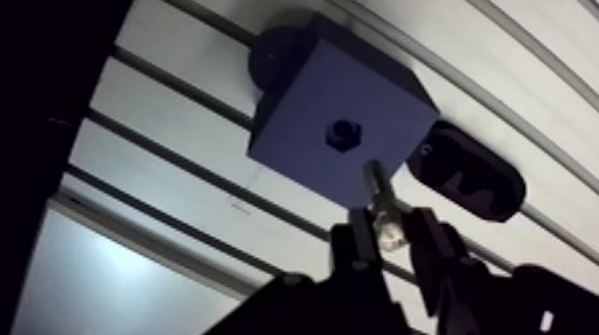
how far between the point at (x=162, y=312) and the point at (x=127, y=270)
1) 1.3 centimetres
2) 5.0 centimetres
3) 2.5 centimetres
2) 5.0 centimetres
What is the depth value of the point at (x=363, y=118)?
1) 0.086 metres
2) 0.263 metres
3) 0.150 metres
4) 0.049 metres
2) 0.263 metres
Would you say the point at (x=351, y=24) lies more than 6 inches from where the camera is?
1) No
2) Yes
2) Yes
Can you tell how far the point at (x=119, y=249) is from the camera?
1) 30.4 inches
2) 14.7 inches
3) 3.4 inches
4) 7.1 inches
2) 14.7 inches
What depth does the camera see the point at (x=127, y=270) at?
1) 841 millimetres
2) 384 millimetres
2) 384 millimetres
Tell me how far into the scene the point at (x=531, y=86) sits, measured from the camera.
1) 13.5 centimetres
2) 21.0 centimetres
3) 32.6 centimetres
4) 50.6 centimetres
3) 32.6 centimetres
